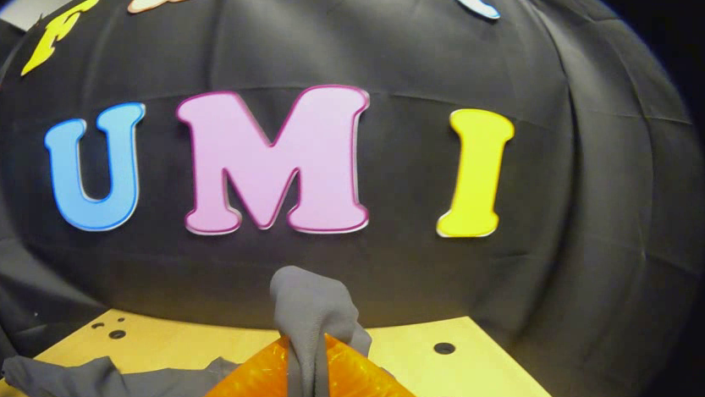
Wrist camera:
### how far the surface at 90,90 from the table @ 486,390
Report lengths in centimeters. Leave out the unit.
109.6

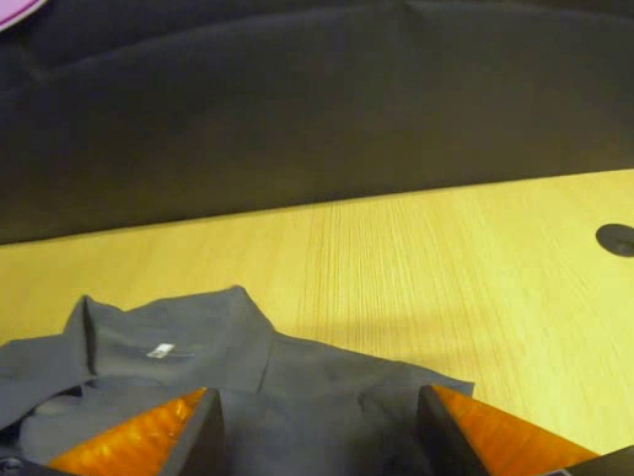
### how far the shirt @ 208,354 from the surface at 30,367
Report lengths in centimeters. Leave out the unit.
19.5

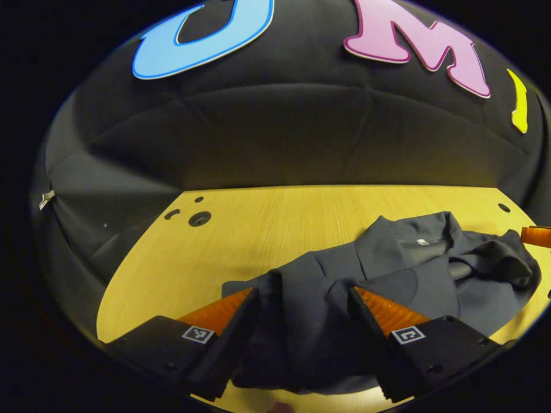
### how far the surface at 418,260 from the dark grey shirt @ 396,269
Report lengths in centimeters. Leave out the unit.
4.4

